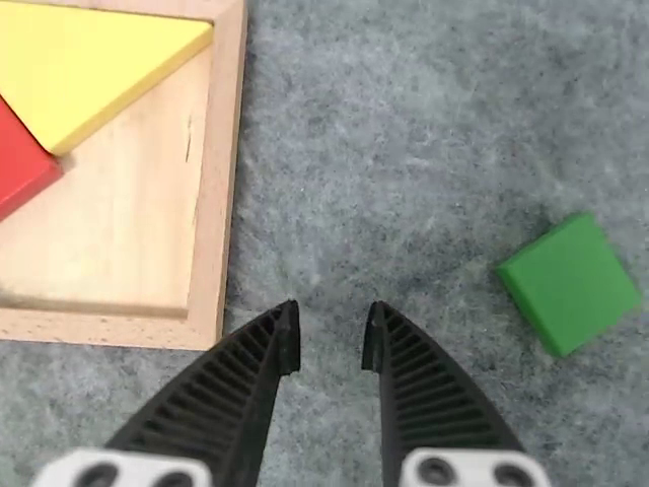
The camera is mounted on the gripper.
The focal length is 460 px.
Looking from the camera, how much further away is pixel (360,334) than pixel (148,423)?
=> That's about 0.079m.
how far away is the green square at pixel (567,282) from the camera in this shot
=> About 0.158m.
For the log: distance between pixel (382,70) and the green square at pixel (567,282)?
=> Around 0.099m, point to point.
camera to pixel (382,70) distance pls
=> It's 0.171m away.
What distance is there between pixel (142,101) and pixel (584,46)?
=> Looks like 0.166m.
Estimate the distance that separates pixel (636,102) and pixel (148,423).
=> Straight line: 0.195m.
For this image, determine the depth of pixel (142,101).
=> The depth is 0.165m.
Could you tell me how far apart pixel (360,334) and pixel (439,249) really are?
=> About 0.042m apart.
